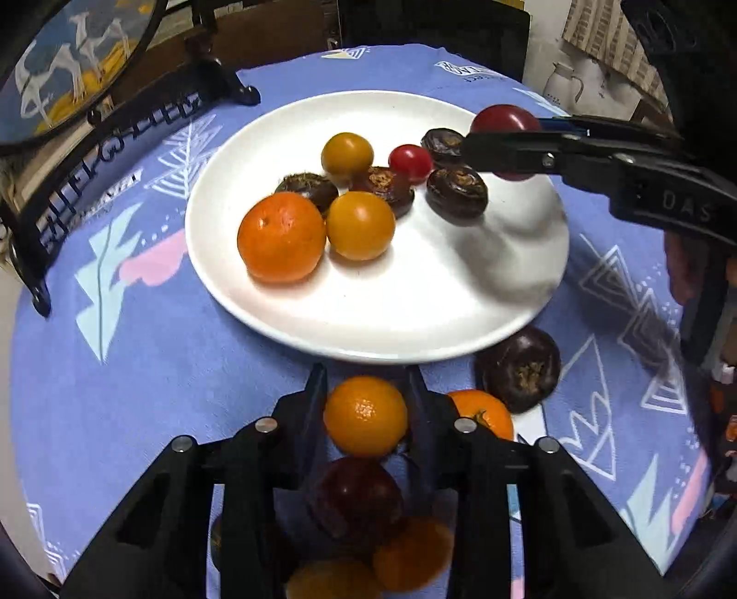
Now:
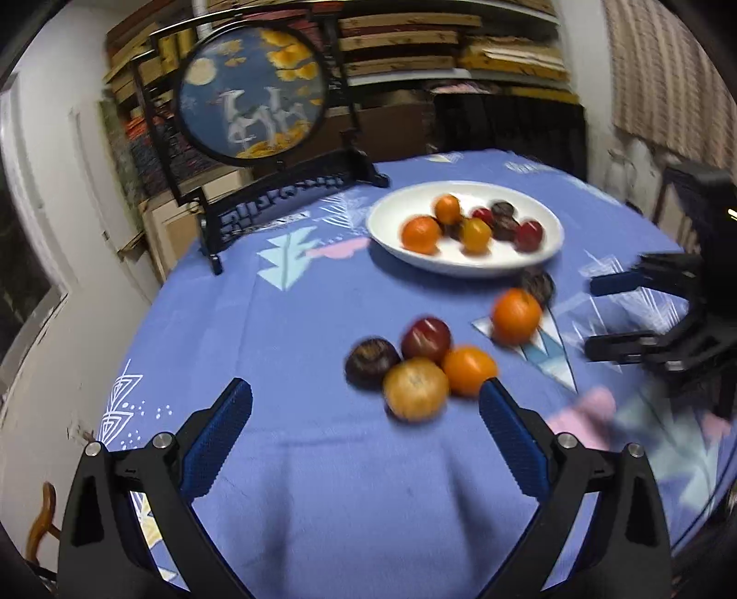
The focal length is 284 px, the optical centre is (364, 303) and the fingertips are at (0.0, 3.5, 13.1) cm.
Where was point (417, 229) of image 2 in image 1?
[265, 231]
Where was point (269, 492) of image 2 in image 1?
out of view
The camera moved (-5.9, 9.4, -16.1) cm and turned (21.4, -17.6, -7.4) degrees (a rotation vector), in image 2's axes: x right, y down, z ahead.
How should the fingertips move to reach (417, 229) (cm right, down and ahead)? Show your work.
Match in image 1: (265, 231)
Lens distortion: small
Corrected for the turn = (265, 231) rotated by (-21.4, 17.6, 7.4) degrees = (361, 334)
Disparity in y = 334 - 229 = 105 px
Pixels from centre = 334 - 303 = 31 px
Depth = (focal length * move down - pixels from centre * move ahead) / disparity = (284 * 9.4 - 31 * (-16.1)) / 105 = (2669.6 - (-499.1)) / 105 = 3168.7 / 105 = 30.2 cm
Right of the camera: about 5.8 cm
Down from the camera: about -8.1 cm
From the fingertips = (right, down, depth) - fingertips = (5.8, -8.1, 30.2) - (0.0, 3.5, 13.1) = (5.8, -11.6, 17.1) cm
Between the fingers? no
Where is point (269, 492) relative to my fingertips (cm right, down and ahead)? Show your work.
Match in image 1: out of view, so can't triangulate
Depth by eye: about 15.2 cm
Right of the camera: about -6.4 cm
Down from the camera: about 12.7 cm
From the fingertips = (right, down, depth) - fingertips = (-6.4, 12.7, 15.2) - (0.0, 3.5, 13.1) = (-6.4, 9.2, 2.1) cm
Between the fingers? no
